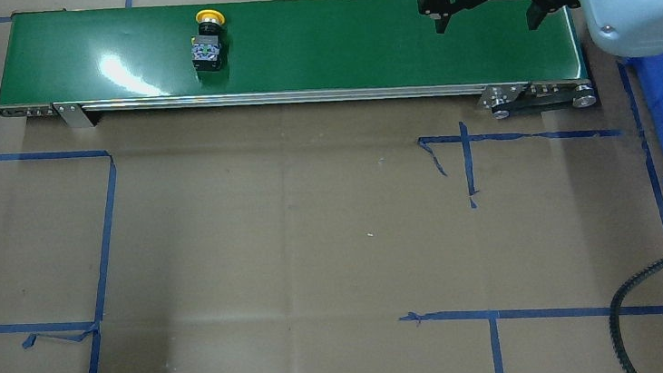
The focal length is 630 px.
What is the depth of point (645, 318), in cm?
76.7
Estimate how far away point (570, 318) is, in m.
0.768
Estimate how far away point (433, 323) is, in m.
0.775
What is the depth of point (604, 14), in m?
0.341
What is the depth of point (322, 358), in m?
0.767
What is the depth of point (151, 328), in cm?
79.5
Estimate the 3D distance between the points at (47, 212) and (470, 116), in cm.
60.0
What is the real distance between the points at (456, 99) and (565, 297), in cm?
29.6
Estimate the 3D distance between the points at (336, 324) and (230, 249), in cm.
16.6
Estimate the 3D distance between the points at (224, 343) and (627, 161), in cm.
58.0
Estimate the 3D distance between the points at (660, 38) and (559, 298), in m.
0.511
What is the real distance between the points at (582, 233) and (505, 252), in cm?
10.3
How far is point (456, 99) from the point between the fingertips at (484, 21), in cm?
26.0
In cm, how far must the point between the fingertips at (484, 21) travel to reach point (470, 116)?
26.8
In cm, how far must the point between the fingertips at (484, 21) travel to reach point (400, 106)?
26.8
